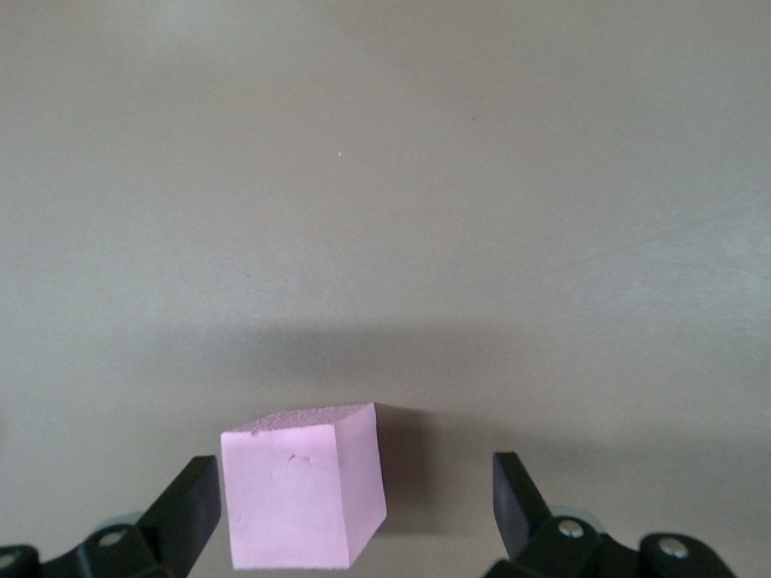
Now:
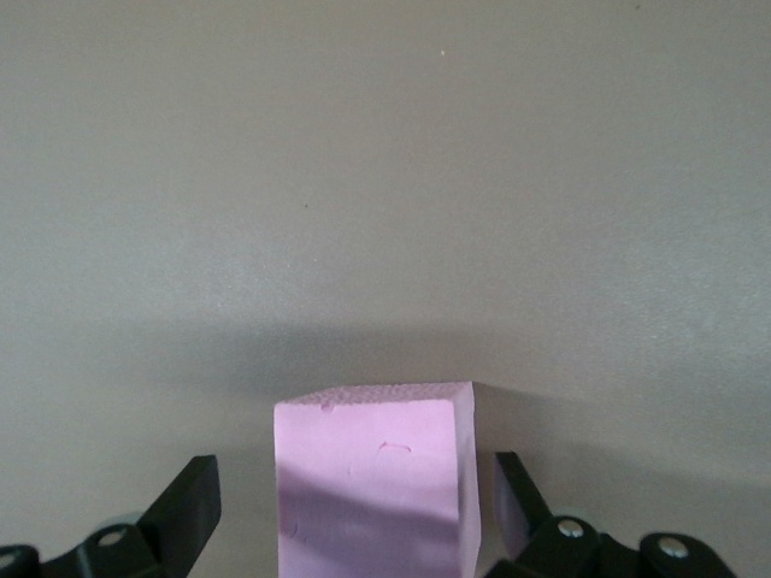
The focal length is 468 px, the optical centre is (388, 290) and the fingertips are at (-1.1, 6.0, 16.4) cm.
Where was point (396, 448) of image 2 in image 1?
[300, 458]
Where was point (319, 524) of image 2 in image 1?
[254, 513]
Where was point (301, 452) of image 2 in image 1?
[240, 463]
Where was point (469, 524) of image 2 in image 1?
[362, 511]
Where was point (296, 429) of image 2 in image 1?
[236, 449]
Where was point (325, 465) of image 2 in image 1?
[256, 471]
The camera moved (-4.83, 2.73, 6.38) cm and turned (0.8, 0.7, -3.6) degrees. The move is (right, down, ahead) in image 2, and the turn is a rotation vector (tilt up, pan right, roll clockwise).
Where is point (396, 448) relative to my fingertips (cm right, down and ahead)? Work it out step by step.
Match in image 1: (300, 458)
Lens distortion: small
Corrected for the turn = (300, 458) rotated by (-0.8, -0.7, 3.6) degrees = (283, 460)
Parallax in x = 283 - 396 = -113 px
Pixels from centre = 283 - 388 = -105 px
Depth = (focal length * move right - pixels from centre * move ahead) / parallax = (468 * (-4.83) - (-105) * 6.38) / (-113) = (-2260.44 - (-669.9)) / (-113) = -1590.54 / (-113) = 14.1 cm
Right of the camera = (x - centre x) * depth / focal length = (396 - 388) * 14.1 / 468 = 0.2 cm
Down from the camera = (y - centre y) * depth / focal length = (448 - 290) * 14.1 / 468 = 4.8 cm
Offset = (right, down, depth) - fingertips = (0.2, 4.8, 14.1) - (-1.1, 6.0, 16.4) = (1.3, -1.2, -2.3) cm
If I closed now, would that point be between the fingertips? maybe
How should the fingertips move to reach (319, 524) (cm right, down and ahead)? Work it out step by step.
Match in image 1: (254, 513)
Lens distortion: small
Corrected for the turn = (254, 513) rotated by (-0.8, -0.7, 3.6) degrees = (233, 513)
Parallax in x = 233 - 319 = -86 px
Pixels from centre = 233 - 388 = -155 px
Depth = (focal length * move right - pixels from centre * move ahead) / parallax = (468 * (-4.83) - (-155) * 6.38) / (-86) = (-2260.44 - (-988.9)) / (-86) = -1271.54 / (-86) = 14.8 cm
Right of the camera = (x - centre x) * depth / focal length = (319 - 388) * 14.8 / 468 = -2.2 cm
Down from the camera = (y - centre y) * depth / focal length = (524 - 290) * 14.8 / 468 = 7.4 cm
Offset = (right, down, depth) - fingertips = (-2.2, 7.4, 14.8) - (-1.1, 6.0, 16.4) = (-1.1, 1.4, -1.6) cm
If I closed now, would that point be between the fingertips? maybe
